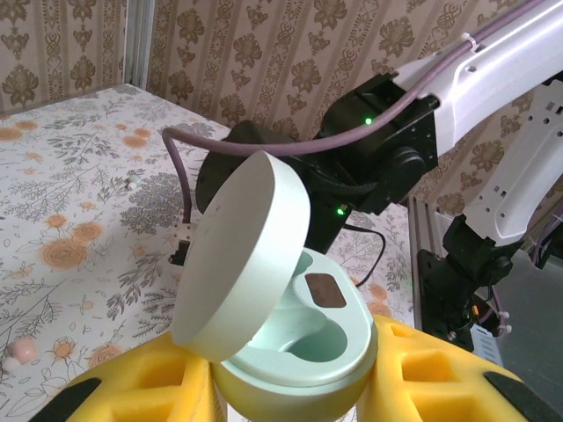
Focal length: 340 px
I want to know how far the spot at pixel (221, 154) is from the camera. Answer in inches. 9.2 inches
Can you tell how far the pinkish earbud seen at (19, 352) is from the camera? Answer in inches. 11.1 inches
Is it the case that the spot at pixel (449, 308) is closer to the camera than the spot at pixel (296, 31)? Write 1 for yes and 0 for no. 1
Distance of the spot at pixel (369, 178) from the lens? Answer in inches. 9.4 inches
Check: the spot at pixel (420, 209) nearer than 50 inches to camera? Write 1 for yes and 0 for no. 1
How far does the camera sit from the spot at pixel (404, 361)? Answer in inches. 2.7 inches
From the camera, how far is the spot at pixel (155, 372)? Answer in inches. 2.7 inches
